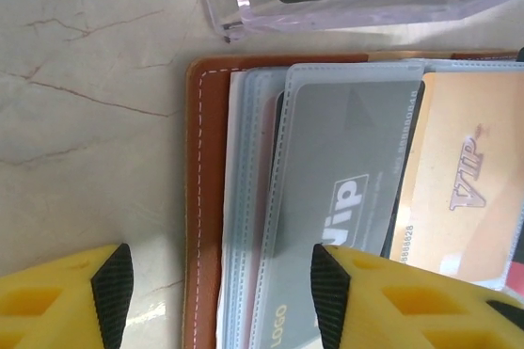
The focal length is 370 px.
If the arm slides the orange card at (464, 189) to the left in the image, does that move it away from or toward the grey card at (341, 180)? toward
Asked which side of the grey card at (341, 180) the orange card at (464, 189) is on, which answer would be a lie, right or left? left
